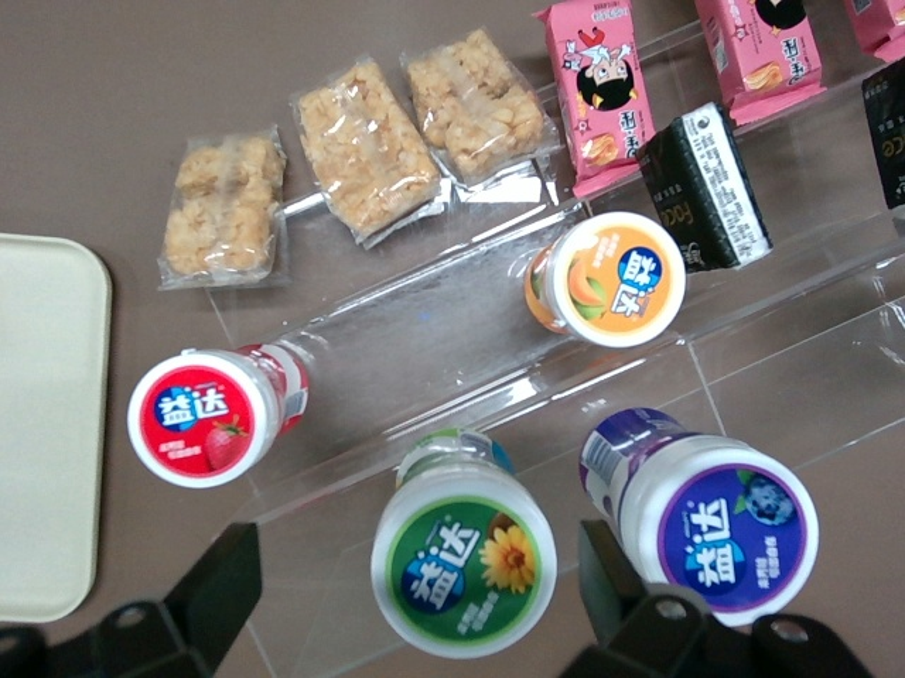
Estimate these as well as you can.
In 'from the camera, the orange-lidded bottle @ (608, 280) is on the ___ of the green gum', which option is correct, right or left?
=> Right.
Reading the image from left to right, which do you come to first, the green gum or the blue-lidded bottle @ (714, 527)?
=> The green gum.
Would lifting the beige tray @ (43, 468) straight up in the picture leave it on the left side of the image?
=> Yes.
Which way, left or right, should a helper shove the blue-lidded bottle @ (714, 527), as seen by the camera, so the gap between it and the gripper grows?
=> Right.
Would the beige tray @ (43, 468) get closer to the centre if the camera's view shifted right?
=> No.
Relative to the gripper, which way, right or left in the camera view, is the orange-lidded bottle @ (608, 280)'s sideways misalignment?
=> Right.
